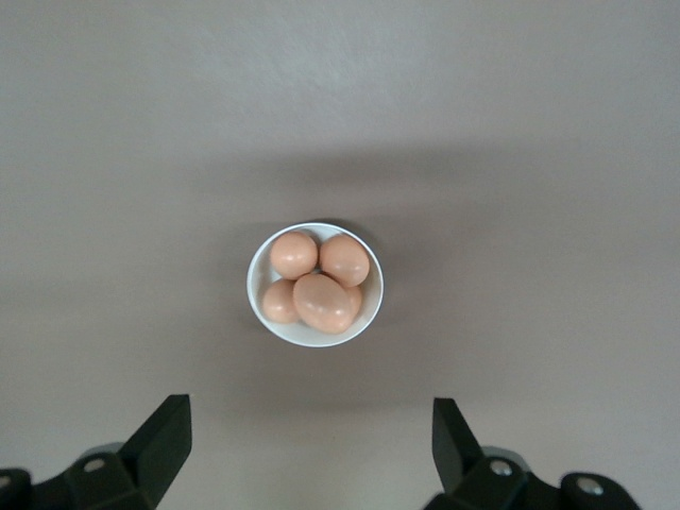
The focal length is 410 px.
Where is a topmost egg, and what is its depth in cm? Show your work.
Position in the image: (343, 257)
Endpoints: (323, 244), (367, 275)
Apparent size = sqrt((367 - 323)**2 + (275 - 244)**2) = 54 px
Physical size ~ 4.6 cm
Depth = focal length * physical size / apparent size = 410 * 4.6 / 54 = 34.9 cm
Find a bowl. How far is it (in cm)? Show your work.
Position in the image: (299, 334)
Endpoints: (247, 284), (383, 284)
Apparent size = 383 - 247 = 136 px
Physical size ~ 12.3 cm
Depth = focal length * physical size / apparent size = 410 * 12.3 / 136 = 37.1 cm
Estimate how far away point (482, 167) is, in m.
0.378
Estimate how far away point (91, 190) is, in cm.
38.2
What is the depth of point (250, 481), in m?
0.505
